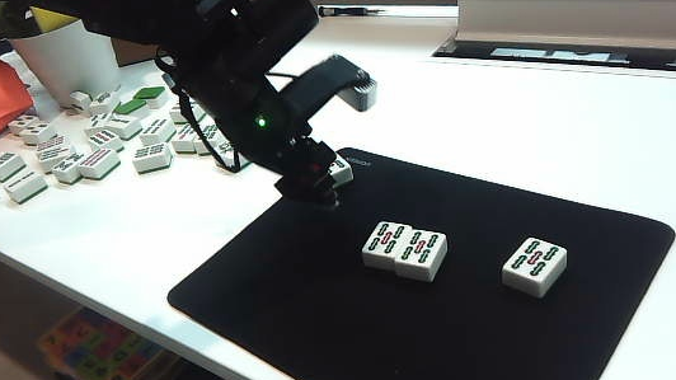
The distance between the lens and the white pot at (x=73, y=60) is 36.8 inches.
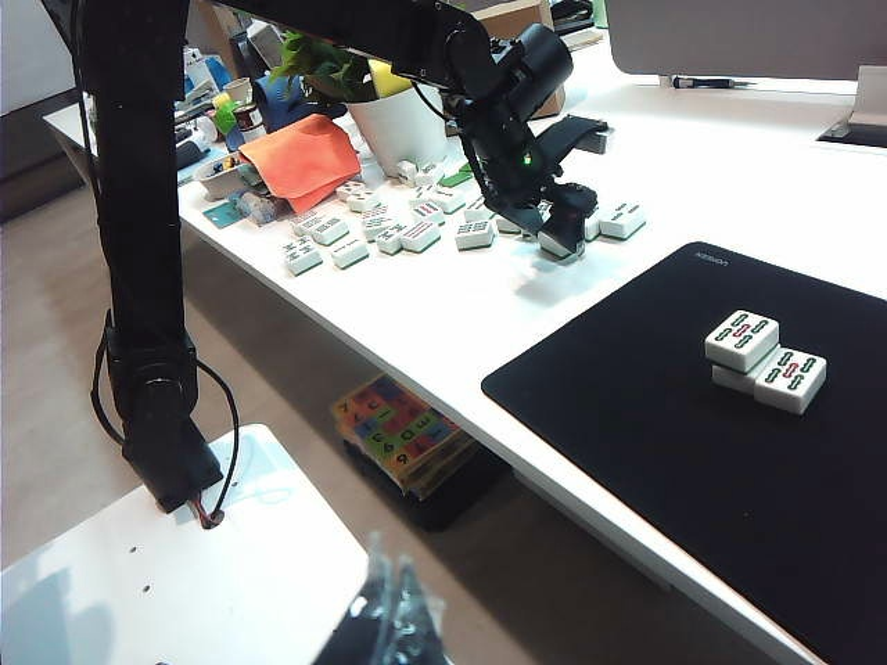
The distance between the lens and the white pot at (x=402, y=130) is 39.0 inches.
